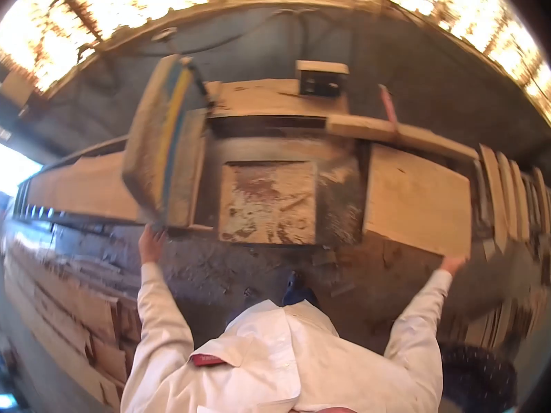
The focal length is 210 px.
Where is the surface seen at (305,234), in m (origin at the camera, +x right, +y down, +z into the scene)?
(0.095, 0.089, 0.659)

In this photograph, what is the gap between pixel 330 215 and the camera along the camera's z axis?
2.135 feet

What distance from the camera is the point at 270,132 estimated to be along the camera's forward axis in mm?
775

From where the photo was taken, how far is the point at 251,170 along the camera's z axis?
711 mm

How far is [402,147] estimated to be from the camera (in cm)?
63.2

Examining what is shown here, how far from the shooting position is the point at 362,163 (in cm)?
68.9

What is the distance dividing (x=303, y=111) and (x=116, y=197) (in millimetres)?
884

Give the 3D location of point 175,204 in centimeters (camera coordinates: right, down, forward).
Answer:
(-26.9, -0.7, 52.5)

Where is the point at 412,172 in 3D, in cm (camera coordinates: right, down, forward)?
(48.0, -12.2, 61.6)

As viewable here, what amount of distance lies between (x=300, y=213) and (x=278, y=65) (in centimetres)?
110.7

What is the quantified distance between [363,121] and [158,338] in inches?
31.62

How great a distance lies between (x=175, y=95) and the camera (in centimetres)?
49.7

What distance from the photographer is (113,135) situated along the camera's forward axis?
1000mm

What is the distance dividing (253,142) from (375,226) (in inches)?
20.38

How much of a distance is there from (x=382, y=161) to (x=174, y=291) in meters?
1.654

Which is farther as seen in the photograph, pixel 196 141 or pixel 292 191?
pixel 292 191

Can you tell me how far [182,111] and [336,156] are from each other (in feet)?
1.741

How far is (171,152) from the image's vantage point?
52.4 centimetres

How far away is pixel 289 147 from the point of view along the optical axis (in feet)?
2.382
